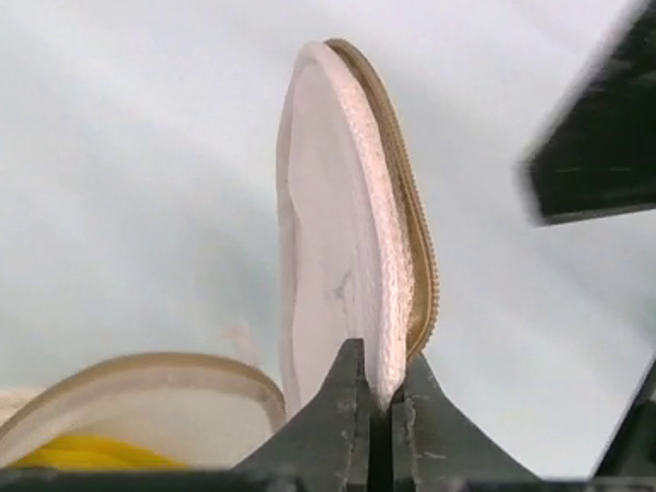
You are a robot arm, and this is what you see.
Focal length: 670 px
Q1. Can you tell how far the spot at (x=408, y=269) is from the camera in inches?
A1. 4.5 inches.

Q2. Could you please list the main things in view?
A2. Gripper jaws, pale fabric piece with tan edging, yellow item, black objects, white surface

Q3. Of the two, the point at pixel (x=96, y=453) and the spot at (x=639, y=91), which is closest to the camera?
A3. The spot at (x=639, y=91).

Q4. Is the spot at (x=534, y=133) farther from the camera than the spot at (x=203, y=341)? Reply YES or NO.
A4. YES.

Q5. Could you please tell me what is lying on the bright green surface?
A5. The surface is actually whitish, not bright green.

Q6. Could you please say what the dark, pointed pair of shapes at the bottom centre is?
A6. They are the jaws of the gripper.

